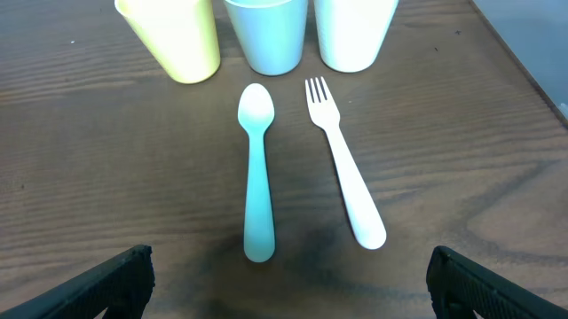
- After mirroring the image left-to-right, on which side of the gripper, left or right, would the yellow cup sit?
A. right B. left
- A
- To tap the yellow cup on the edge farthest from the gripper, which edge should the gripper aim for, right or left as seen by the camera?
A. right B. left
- B
